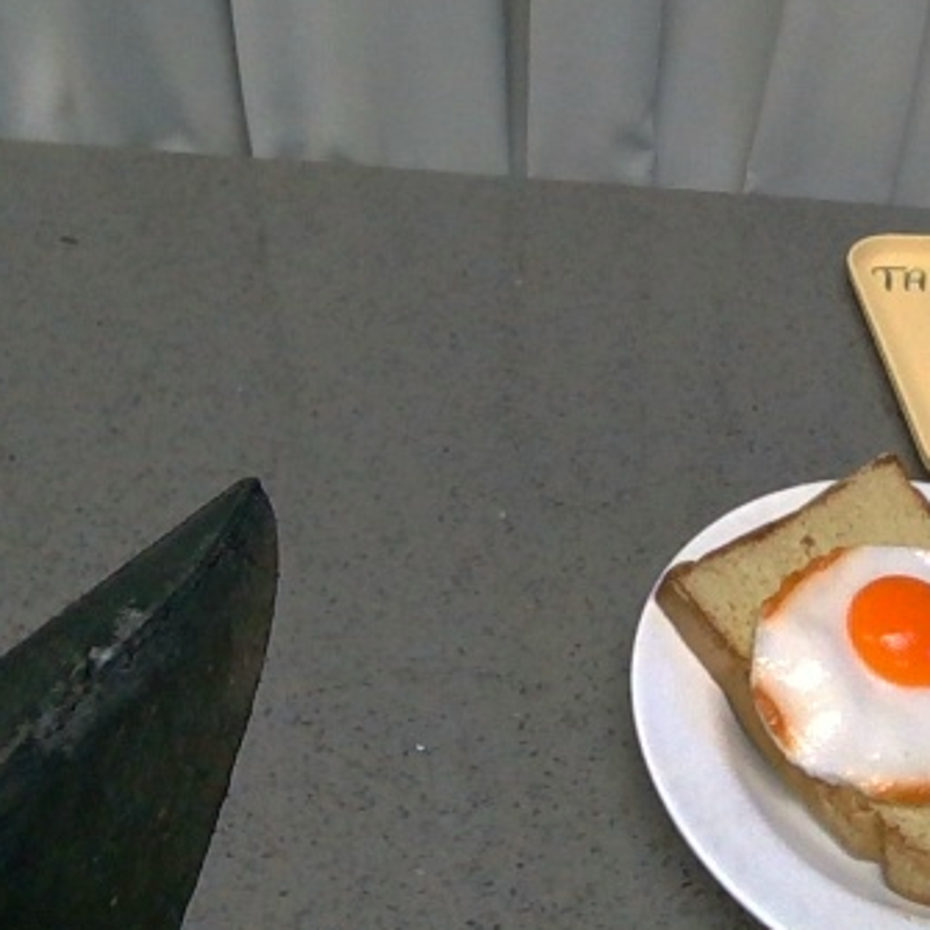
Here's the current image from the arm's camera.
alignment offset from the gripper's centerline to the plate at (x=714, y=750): Right: 1.7 centimetres and down: 22.8 centimetres.
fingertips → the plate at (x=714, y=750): 27.8 centimetres.
